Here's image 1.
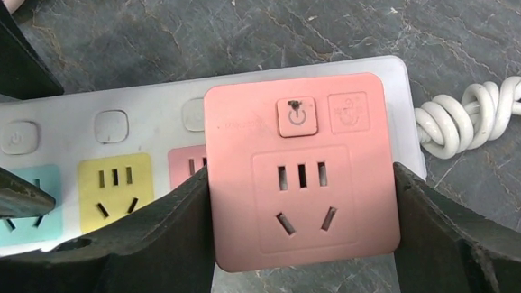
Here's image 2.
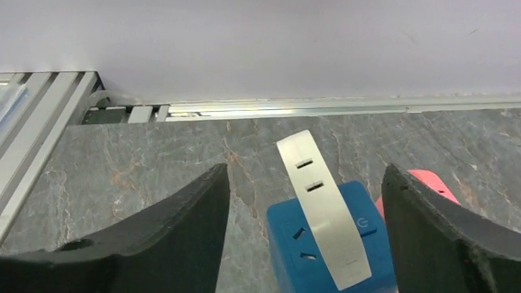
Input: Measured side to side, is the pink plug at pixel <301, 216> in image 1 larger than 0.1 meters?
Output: No
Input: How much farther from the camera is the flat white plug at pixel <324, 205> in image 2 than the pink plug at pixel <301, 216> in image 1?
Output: 0.029 meters
